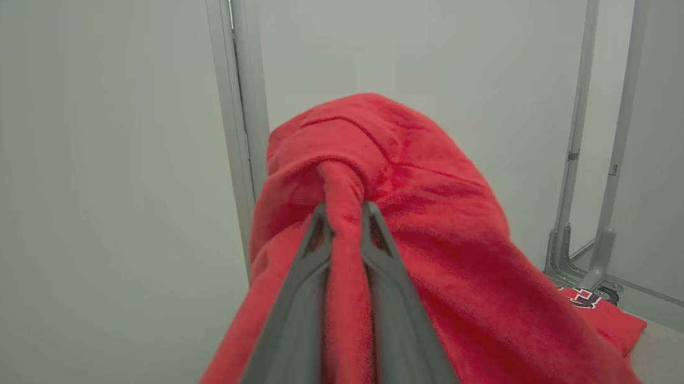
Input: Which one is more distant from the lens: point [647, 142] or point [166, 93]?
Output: point [647, 142]
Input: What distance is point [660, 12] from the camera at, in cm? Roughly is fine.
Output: roughly 67 cm
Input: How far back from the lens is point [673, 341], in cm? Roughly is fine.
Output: roughly 38 cm
